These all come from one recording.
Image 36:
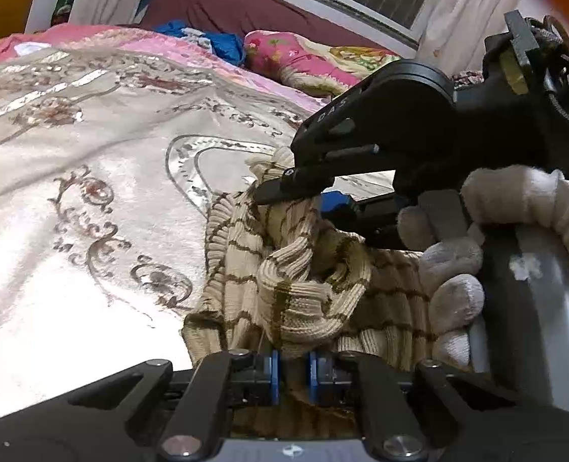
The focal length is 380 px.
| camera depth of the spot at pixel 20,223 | 0.20 meters. |
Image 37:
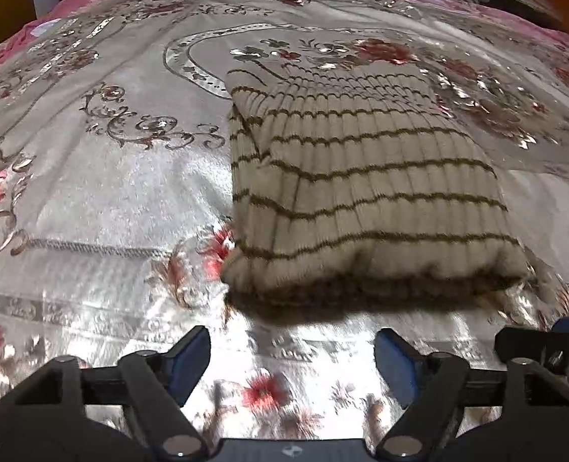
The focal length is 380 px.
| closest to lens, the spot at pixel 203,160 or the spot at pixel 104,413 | The spot at pixel 104,413. |
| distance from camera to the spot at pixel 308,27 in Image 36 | 1.86 meters. |
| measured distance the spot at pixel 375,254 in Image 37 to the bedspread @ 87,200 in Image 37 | 0.21 meters. |
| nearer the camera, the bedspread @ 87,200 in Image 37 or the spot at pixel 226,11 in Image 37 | The bedspread @ 87,200 in Image 37. |
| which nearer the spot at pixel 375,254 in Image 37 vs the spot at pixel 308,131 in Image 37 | The spot at pixel 375,254 in Image 37. |
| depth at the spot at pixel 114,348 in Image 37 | 0.19 meters. |
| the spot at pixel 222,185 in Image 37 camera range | 0.26 meters. |
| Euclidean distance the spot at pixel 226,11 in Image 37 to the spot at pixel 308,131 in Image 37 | 0.49 meters. |
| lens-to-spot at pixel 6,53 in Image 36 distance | 0.48 meters. |
